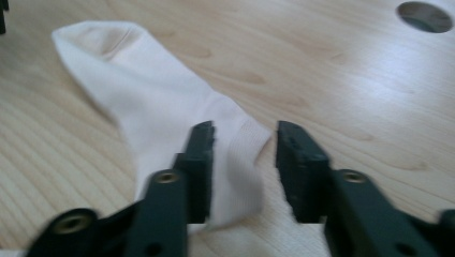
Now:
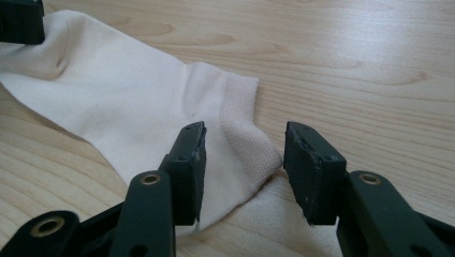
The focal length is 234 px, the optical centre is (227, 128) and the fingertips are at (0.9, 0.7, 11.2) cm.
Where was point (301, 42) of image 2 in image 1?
[323, 101]
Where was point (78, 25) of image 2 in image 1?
[134, 35]
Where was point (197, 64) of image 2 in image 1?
[224, 97]
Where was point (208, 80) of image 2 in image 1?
[230, 112]
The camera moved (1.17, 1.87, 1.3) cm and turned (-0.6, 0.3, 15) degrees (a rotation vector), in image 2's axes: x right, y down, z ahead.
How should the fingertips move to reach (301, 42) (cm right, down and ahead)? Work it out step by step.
Match in image 1: (323, 101)
Lens distortion: small
Corrected for the turn = (323, 101) rotated by (0.6, -0.3, -15) degrees = (311, 75)
Parallax in y = 75 − 42 = 33 px
Pixels from centre = 75 − 128 = -53 px
Depth = (focal length × move down − pixels from centre × move ahead) ÷ parallax = (234 × 1.87 − (-53) × 1.3) ÷ 33 = (437.58 − (-68.9)) ÷ 33 = 506.48 ÷ 33 = 15.3 cm
Right of the camera = (x − centre x) × depth ÷ focal length = (301 − 227) × 15.3 ÷ 234 = 4.8 cm
Down from the camera = (y − centre y) × depth ÷ focal length = (42 − 128) × 15.3 ÷ 234 = -5.6 cm
Offset = (right, down, depth) − fingertips = (4.8, -5.6, 15.3) − (0.9, 0.7, 11.2) = (3.9, -6.3, 4.1) cm
Between the fingers? no
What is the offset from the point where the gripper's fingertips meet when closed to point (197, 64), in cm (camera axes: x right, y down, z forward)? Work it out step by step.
Match in image 1: (224, 97)
Lens distortion: small
Corrected for the turn = (224, 97) rotated by (0.6, -0.3, -15) degrees = (215, 97)
Parallax in y = 97 − 64 = 33 px
Pixels from centre = 97 − 128 = -31 px
Depth = (focal length × move down − pixels from centre × move ahead) ÷ parallax = (234 × 1.87 − (-31) × 1.3) ÷ 33 = (437.58 − (-40.3)) ÷ 33 = 477.88 ÷ 33 = 14.5 cm
Right of the camera = (x − centre x) × depth ÷ focal length = (197 − 227) × 14.5 ÷ 234 = -1.9 cm
Down from the camera = (y − centre y) × depth ÷ focal length = (64 − 128) × 14.5 ÷ 234 = -4.0 cm
Offset = (right, down, depth) − fingertips = (-1.9, -4.0, 14.5) − (0.9, 0.7, 11.2) = (-2.8, -4.7, 3.3) cm
Between the fingers? no
